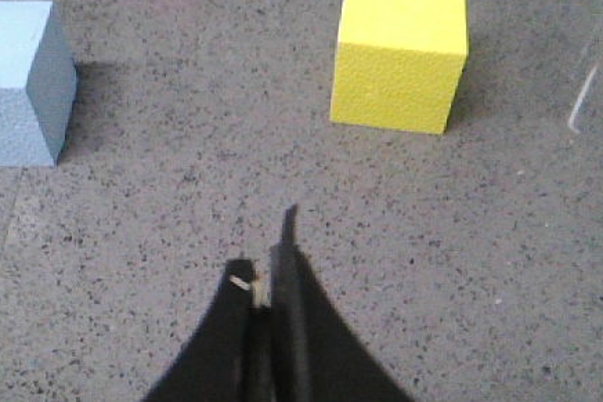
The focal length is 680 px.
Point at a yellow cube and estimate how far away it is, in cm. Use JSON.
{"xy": [403, 40], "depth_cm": 31.7}
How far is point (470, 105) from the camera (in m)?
0.37
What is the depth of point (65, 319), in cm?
29.2
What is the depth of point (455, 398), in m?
0.27
